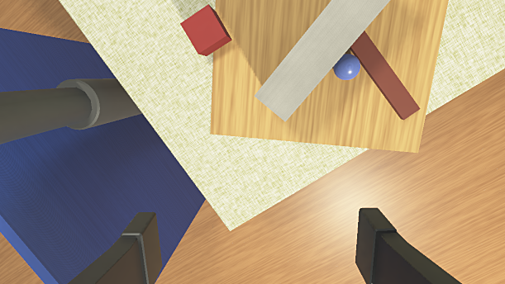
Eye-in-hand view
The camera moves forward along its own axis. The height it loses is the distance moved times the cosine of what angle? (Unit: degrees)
14
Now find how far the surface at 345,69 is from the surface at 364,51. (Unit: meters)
0.05
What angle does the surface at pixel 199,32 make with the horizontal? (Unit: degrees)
0
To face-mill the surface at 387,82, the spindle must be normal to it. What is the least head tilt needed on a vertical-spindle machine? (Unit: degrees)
0
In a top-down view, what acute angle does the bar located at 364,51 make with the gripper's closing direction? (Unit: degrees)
53
